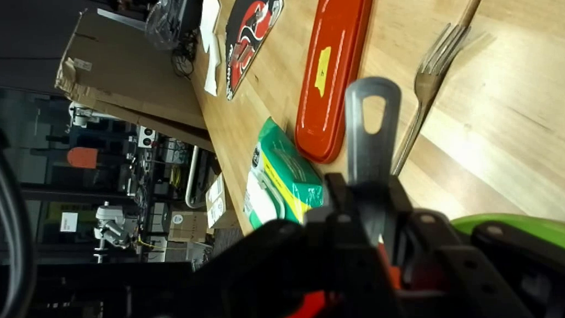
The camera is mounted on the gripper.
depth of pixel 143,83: 1.16 m
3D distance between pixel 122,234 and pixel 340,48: 4.43 m
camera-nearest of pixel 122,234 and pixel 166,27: pixel 166,27
